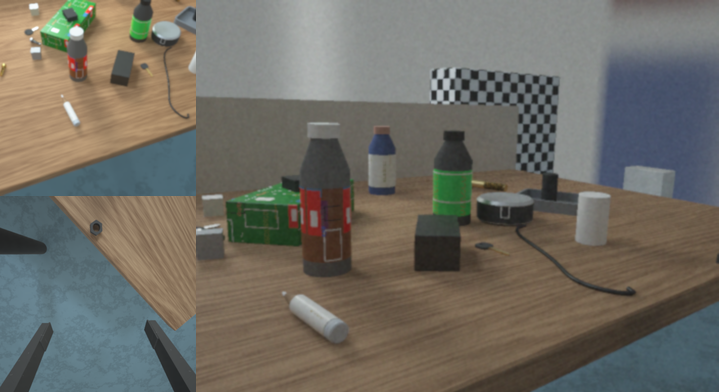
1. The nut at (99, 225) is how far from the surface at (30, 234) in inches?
I get 34.0 inches.
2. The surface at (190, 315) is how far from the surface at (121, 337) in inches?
I get 43.1 inches.
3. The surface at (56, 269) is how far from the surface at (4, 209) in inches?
I get 19.5 inches.
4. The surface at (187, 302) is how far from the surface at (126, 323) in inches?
I get 39.6 inches.
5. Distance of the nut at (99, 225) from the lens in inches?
Looks like 7.4 inches.
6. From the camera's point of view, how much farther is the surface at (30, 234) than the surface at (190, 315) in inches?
My estimate is 20.1 inches.
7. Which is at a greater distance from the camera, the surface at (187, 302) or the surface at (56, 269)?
The surface at (56, 269) is further away.
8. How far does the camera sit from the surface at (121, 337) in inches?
Looks like 51.2 inches.
